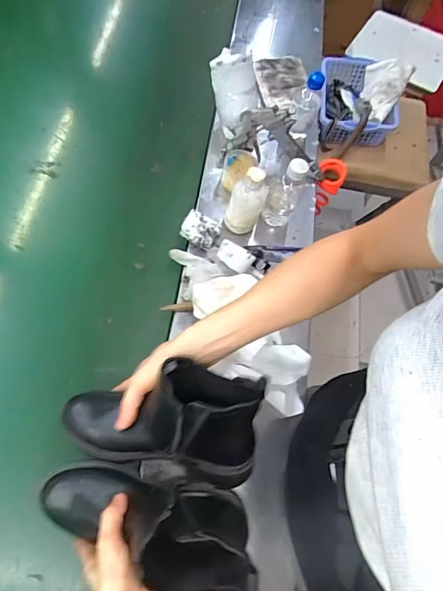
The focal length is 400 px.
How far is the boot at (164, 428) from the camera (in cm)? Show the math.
Endpoints: (66, 402), (255, 447)
Physical size ≈ 21.7 cm
Apparent size = sqrt((255 - 66)^2 + (447 - 402)^2) = 194 px
Distance from the camera = focal length * physical size / apparent size = 400 * 21.7 / 194 = 44.7 cm
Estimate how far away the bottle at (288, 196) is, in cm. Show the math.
Endpoints: (299, 157), (270, 226)
Physical size ≈ 13.4 cm
Apparent size = sqrt((299 - 270)^2 + (226 - 157)^2) = 75 px
Distance from the camera = focal length * physical size / apparent size = 400 * 13.4 / 75 = 71.5 cm
